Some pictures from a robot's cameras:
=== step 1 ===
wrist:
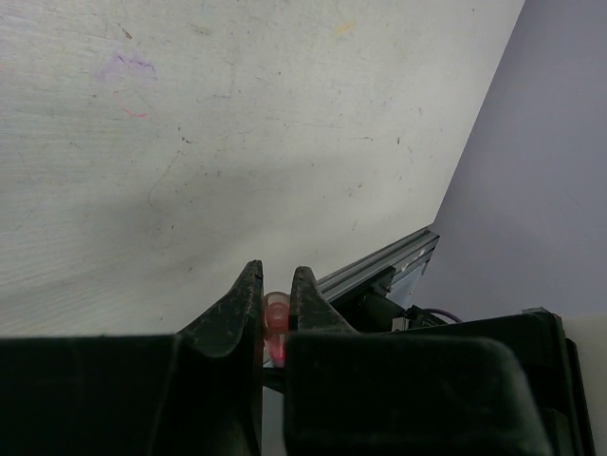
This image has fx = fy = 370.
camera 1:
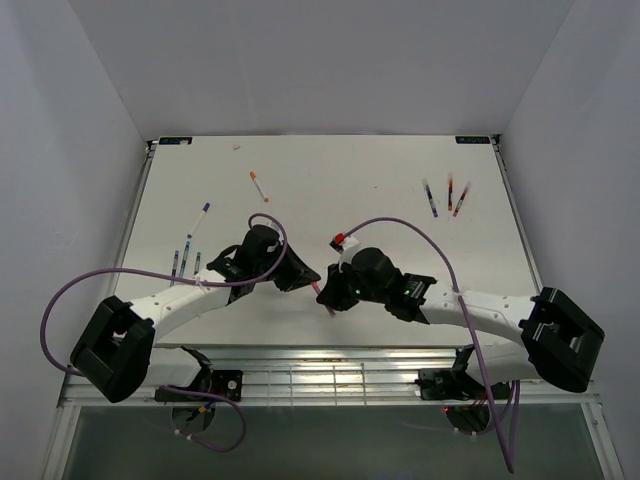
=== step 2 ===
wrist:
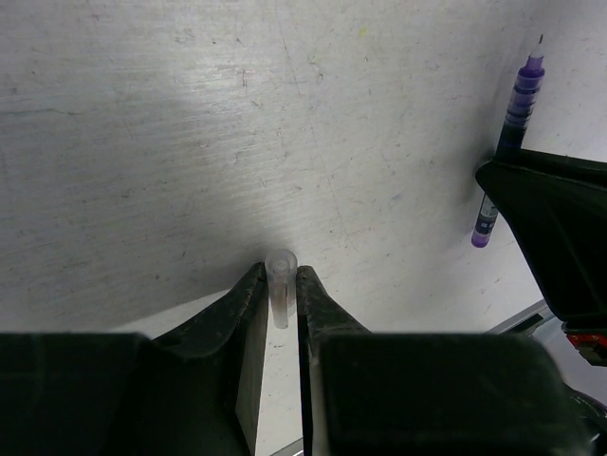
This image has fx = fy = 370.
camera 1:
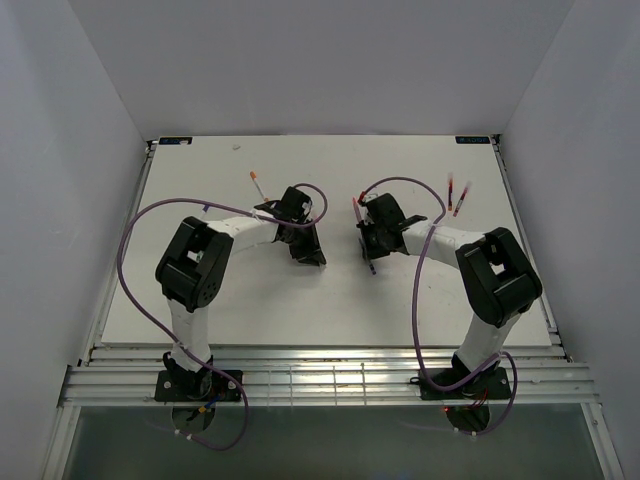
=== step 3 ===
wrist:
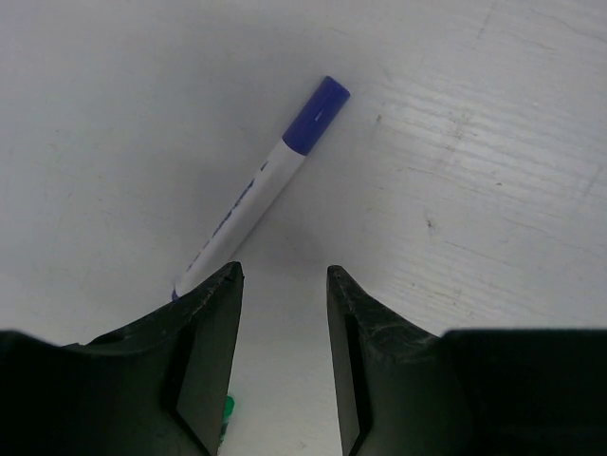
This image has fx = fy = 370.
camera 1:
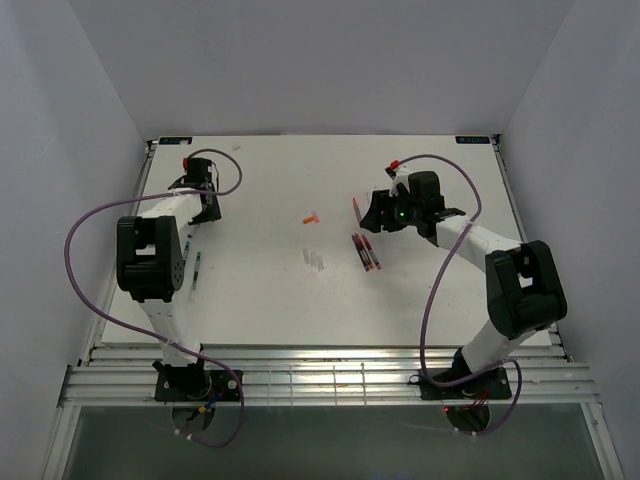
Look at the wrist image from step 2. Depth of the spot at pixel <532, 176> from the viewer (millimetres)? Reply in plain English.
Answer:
Close to 160mm.
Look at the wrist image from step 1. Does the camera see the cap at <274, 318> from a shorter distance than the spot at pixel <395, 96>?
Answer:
Yep
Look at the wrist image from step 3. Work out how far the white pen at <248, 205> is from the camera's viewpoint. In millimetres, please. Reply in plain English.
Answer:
Looks like 165mm.
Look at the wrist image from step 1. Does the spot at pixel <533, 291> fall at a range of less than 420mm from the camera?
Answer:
Nope
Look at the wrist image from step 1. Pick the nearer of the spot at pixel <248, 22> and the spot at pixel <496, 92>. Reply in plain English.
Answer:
That's the spot at pixel <248, 22>.
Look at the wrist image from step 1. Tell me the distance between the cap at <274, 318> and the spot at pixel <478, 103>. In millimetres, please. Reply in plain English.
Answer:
Approximately 576mm.
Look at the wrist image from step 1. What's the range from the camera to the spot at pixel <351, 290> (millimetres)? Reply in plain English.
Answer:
It's about 485mm away.
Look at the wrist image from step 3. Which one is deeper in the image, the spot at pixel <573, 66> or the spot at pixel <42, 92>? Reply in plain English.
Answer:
It would be the spot at pixel <42, 92>.
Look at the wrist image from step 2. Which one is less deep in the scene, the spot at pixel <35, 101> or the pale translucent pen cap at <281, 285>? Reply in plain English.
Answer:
The nearer one is the spot at pixel <35, 101>.
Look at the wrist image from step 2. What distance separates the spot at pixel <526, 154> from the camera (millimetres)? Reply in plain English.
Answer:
About 171mm from the camera.
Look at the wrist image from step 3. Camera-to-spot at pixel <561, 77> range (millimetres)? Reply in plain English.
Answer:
Approximately 136mm.
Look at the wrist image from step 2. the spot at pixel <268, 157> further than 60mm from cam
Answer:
Yep
